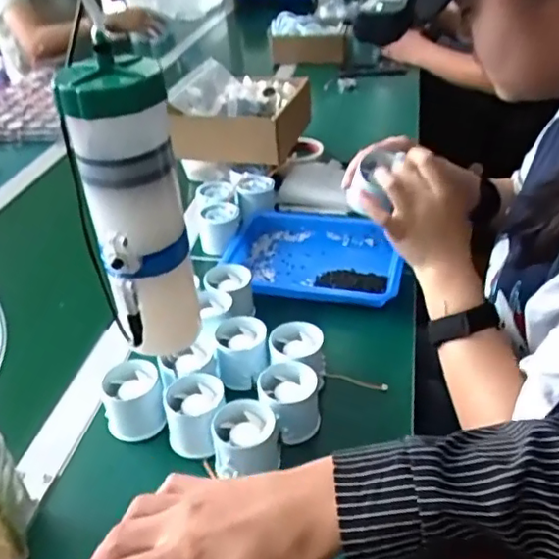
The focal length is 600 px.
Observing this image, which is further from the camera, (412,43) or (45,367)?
(412,43)

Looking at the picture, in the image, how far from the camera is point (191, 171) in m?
0.992

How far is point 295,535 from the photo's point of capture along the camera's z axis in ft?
1.149

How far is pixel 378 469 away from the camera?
0.369 m

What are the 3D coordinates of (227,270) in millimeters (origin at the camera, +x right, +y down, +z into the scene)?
(-60, -11, 684)

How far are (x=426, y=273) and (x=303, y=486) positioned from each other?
26.7 cm

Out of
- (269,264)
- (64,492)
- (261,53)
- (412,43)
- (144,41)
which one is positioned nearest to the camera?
(64,492)

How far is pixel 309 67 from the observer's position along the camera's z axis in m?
1.690

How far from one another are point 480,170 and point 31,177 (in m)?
1.142

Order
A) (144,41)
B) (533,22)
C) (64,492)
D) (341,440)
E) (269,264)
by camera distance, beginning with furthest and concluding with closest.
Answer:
(144,41) → (269,264) → (341,440) → (64,492) → (533,22)

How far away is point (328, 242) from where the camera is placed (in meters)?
0.812

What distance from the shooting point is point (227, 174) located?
93.1cm

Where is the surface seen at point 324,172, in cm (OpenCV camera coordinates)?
(6.9, -16.6, 92.4)

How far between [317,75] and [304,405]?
4.427ft

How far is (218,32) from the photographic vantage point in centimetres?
252.3

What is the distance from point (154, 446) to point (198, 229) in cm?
33.4

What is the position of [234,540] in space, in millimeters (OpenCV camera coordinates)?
(-26, 154, 351)

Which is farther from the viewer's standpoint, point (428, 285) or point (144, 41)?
point (144, 41)

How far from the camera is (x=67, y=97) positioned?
309mm

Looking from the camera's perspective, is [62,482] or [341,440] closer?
[62,482]

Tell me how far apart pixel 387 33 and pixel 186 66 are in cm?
221.9

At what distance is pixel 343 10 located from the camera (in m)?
1.951

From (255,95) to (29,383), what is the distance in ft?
1.872
